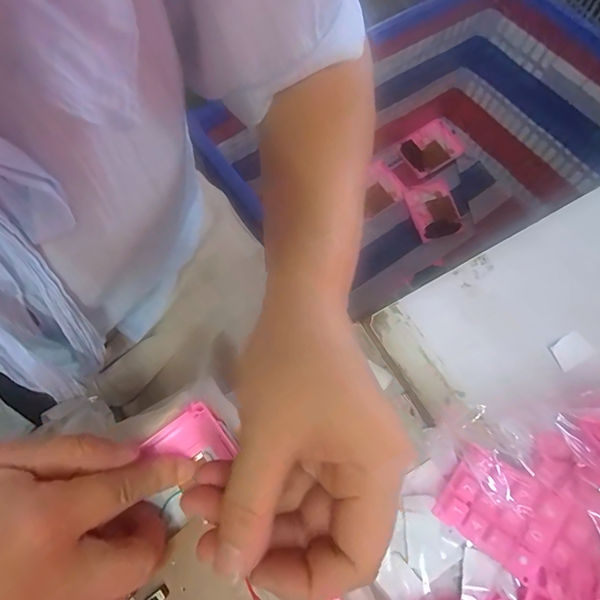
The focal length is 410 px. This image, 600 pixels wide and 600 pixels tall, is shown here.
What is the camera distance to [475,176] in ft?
4.086

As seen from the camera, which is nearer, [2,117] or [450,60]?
[2,117]

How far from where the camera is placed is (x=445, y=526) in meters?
0.254

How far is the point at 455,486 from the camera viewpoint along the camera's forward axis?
0.253 meters

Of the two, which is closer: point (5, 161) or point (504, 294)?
point (5, 161)

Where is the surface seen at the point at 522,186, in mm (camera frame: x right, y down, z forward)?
(621, -318, 1147)

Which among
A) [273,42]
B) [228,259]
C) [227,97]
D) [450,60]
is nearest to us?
[273,42]

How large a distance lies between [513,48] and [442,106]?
24.0 centimetres

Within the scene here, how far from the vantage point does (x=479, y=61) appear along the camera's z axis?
1.063 meters

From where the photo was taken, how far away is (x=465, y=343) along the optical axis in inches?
11.48

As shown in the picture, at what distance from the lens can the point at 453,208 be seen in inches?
44.48

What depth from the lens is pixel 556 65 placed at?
907mm

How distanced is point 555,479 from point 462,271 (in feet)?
0.493

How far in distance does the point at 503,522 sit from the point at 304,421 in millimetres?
160

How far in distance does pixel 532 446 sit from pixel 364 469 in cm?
15.9

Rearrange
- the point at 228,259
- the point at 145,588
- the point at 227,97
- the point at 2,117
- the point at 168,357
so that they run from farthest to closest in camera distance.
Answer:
the point at 228,259 → the point at 168,357 → the point at 227,97 → the point at 145,588 → the point at 2,117

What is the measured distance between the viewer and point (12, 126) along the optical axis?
0.540 ft

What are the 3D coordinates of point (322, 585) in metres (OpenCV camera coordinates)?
(0.008, 0.104, 0.149)

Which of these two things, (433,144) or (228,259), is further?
(433,144)

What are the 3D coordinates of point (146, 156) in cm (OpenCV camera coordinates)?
(-8.0, -7.5, 21.4)

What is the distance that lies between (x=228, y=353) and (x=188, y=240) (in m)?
0.110

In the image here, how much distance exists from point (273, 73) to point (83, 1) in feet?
0.412

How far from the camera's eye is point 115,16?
156mm
